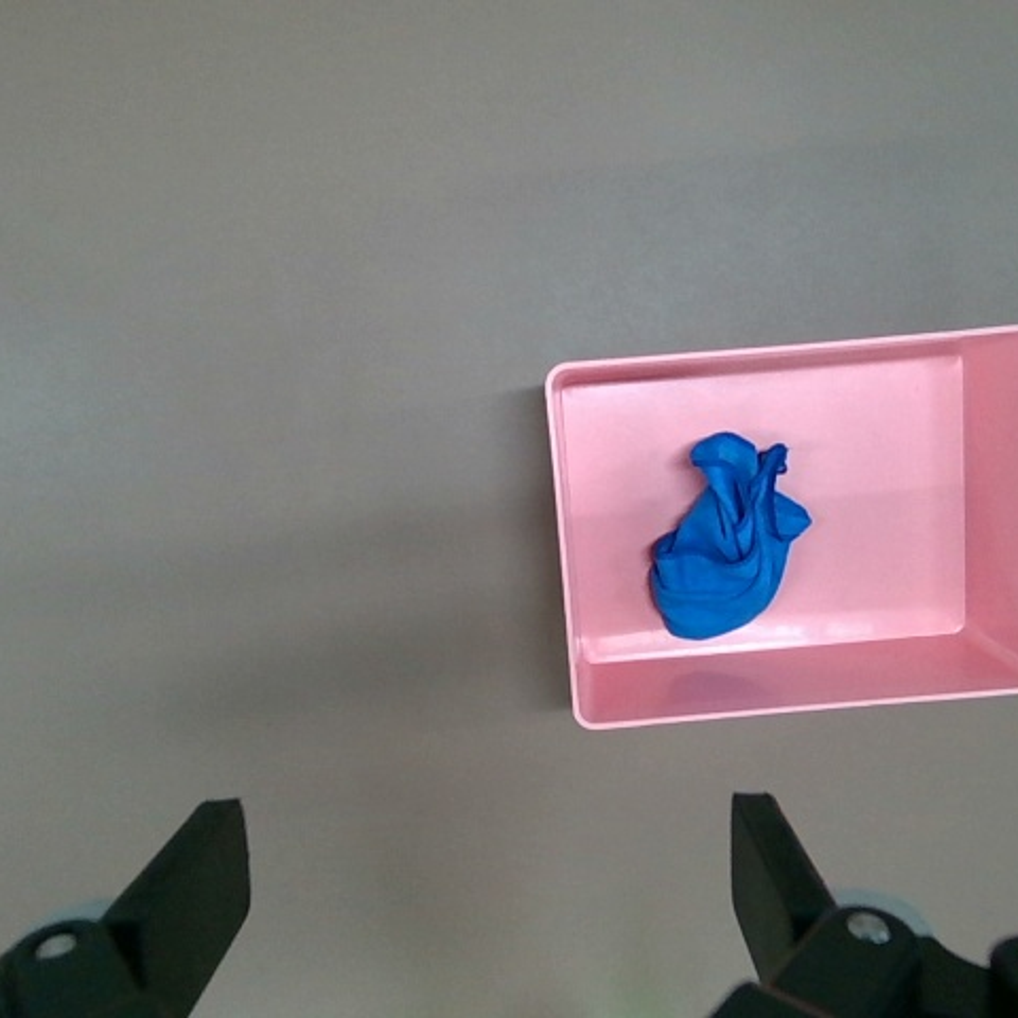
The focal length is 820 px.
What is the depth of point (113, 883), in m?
0.672
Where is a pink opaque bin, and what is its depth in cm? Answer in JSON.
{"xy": [917, 594], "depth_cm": 63.1}
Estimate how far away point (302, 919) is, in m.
0.676
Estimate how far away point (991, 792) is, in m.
0.656
